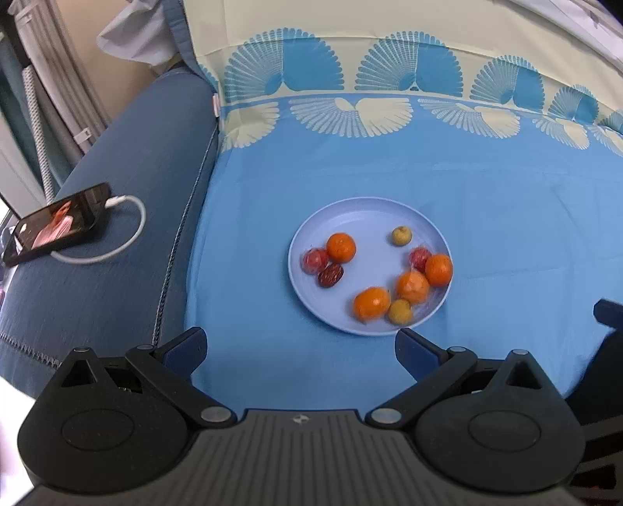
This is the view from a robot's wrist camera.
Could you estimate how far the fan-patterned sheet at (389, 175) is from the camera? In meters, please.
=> Roughly 0.453 m.
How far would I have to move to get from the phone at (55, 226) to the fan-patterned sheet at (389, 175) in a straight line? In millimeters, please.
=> approx 482 mm
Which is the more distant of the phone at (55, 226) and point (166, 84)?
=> The more distant is point (166, 84).
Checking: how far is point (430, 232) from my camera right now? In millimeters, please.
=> Estimated at 353 mm.
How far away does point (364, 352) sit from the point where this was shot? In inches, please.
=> Close to 11.6 in.
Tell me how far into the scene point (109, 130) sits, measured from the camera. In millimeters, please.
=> Roughly 380 mm from the viewpoint.
